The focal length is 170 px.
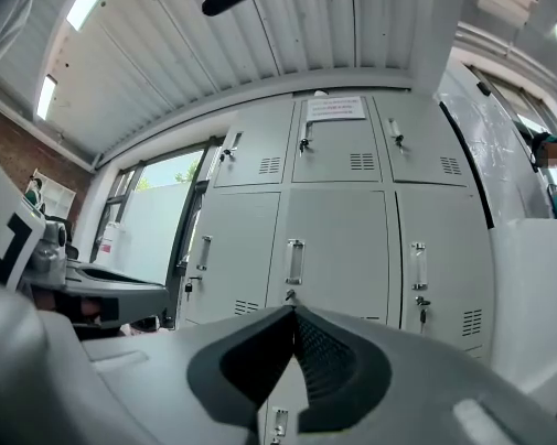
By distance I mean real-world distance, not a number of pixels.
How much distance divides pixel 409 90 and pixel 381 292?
1700mm

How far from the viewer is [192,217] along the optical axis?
1.56m

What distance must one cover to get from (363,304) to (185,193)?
1.93 m

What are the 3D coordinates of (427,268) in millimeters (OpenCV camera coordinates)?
(335, 105, 286)

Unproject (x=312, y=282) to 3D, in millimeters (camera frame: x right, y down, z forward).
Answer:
(77, 138, 362)

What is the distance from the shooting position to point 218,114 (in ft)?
5.02

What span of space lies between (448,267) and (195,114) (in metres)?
2.32

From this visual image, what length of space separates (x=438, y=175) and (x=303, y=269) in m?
0.46

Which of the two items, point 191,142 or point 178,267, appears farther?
point 191,142

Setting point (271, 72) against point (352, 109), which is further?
point (271, 72)

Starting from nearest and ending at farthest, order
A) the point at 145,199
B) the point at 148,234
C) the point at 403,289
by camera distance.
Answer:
the point at 403,289 < the point at 148,234 < the point at 145,199

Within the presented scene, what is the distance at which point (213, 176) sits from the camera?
590 mm

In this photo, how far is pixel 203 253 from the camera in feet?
1.61

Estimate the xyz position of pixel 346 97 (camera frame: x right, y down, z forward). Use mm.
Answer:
(258, -498, 533)

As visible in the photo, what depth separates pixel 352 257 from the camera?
13.88 inches

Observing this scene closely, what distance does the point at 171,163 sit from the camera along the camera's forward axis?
6.849 feet

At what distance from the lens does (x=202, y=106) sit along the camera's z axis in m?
1.52

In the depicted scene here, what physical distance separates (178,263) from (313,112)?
1.54 meters

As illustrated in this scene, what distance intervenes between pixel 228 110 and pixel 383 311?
6.347 ft

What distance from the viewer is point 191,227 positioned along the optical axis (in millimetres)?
1547

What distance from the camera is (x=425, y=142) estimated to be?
379mm

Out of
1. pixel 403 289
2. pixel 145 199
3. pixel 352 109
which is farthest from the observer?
pixel 145 199
